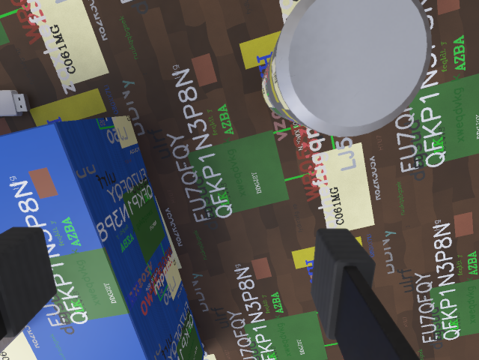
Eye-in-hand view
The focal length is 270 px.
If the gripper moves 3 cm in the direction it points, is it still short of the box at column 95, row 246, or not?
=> yes
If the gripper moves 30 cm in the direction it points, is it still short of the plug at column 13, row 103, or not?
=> no
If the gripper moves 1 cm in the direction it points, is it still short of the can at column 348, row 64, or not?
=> yes
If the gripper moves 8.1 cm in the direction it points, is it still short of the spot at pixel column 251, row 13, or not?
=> yes
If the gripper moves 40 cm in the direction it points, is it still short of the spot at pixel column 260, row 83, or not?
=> no
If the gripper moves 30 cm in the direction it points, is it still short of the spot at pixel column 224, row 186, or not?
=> no
